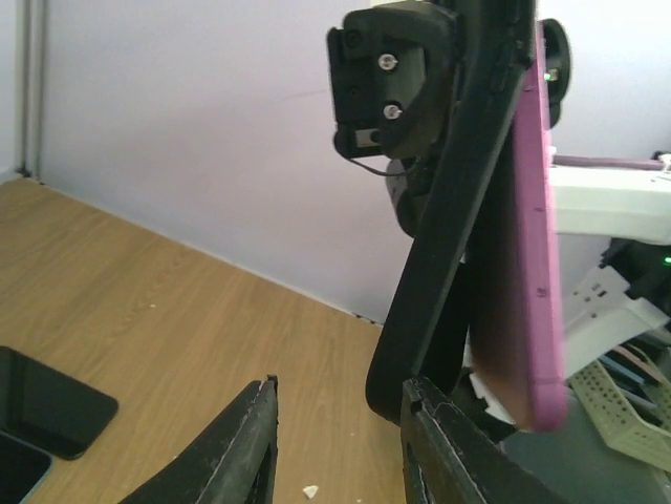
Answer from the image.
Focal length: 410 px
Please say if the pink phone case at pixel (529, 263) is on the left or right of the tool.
right
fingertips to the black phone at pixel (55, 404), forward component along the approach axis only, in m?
0.234m
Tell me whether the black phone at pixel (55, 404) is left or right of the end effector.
left
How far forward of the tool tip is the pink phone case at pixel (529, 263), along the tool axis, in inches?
0.3in
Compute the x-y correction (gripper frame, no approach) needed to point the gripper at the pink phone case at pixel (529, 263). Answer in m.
0.042m to the right, then 0.032m up
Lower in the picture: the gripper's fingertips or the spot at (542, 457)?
the spot at (542, 457)
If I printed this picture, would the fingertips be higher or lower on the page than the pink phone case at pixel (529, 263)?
lower
